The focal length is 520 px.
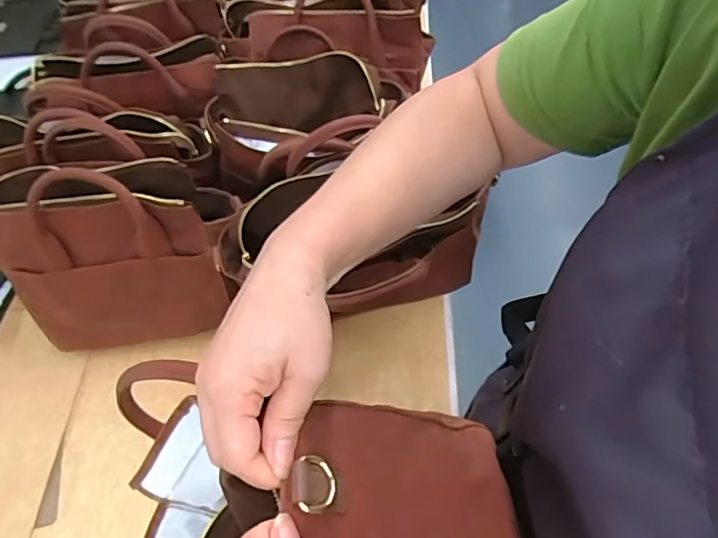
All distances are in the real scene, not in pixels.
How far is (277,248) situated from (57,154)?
0.404 metres

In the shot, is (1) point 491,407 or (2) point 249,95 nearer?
(1) point 491,407

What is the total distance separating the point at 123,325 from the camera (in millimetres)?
594

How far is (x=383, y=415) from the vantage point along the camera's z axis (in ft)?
1.102

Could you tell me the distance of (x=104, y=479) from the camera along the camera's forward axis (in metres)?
0.563

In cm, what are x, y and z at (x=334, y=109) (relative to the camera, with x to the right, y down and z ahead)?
(-3.2, -21.2, 69.1)

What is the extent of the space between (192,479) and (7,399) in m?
0.358

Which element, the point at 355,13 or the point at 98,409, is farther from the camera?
the point at 355,13

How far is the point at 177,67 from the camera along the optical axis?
0.629 metres

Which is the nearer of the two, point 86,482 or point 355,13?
point 86,482

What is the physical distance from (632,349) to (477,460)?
169mm

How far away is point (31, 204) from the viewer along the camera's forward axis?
502 mm

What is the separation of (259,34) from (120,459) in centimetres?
53.7

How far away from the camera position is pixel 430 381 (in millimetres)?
599

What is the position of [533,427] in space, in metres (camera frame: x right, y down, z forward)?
(0.093, 0.085, 0.283)

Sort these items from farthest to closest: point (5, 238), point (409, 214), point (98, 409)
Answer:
1. point (98, 409)
2. point (5, 238)
3. point (409, 214)

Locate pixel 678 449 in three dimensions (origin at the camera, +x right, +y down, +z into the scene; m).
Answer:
(0.116, 0.066, 0.194)

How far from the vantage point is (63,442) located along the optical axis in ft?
1.912

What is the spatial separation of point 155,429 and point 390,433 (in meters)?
0.198

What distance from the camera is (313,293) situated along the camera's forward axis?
0.277m

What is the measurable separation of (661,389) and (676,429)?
15mm

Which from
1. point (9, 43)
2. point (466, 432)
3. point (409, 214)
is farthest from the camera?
point (9, 43)

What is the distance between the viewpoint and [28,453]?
580 mm
